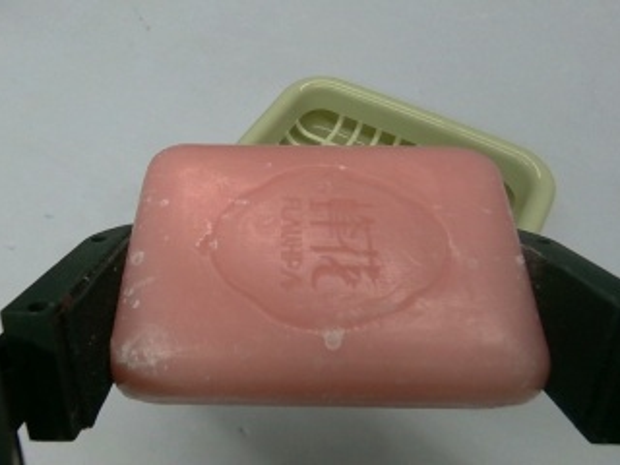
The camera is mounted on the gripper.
From the lens, the pink soap at 322,278 is about 7.4 centimeters away.
The spot at 35,47 appears at a camera distance of 27.3 centimeters.
The depth of the spot at 99,274 is 7.3 centimeters.
Relative to the camera, the spot at 434,144 sits at a depth of 19.1 centimeters.
In this image, the depth of the spot at 130,200 is roughly 20.6 centimeters.
The spot at 357,80 lies at roughly 24.9 centimeters from the camera.
For the spot at 278,43 versus the spot at 541,138, the deeper object is the spot at 278,43.
